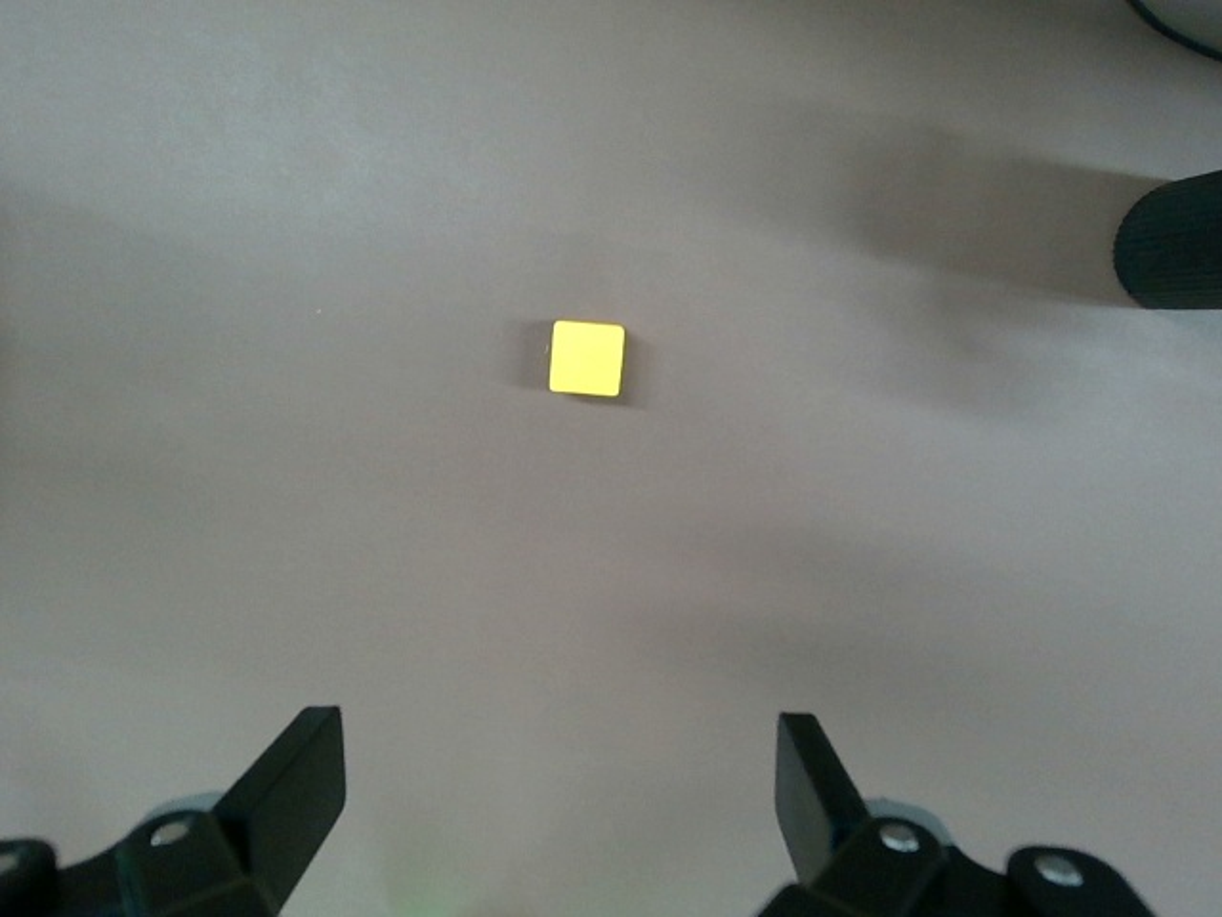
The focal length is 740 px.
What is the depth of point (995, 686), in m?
0.64
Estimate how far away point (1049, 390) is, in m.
0.58
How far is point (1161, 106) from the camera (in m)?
0.55
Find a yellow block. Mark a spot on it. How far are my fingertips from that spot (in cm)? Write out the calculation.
Where the fingertips would meet: at (567, 730), depth ≈ 16.4 cm
Yellow block: at (587, 348), depth ≈ 52.2 cm
Forward = object depth − fingertip depth = 52.2 − 16.4 = 35.8 cm
Right of the fingertips ≈ -0.9 cm
Down from the fingertips ≈ -13.9 cm
Distance = √(forward² + right² + down²) = √(35.8² + (-0.9)² + (-13.9)²) = 38.4 cm
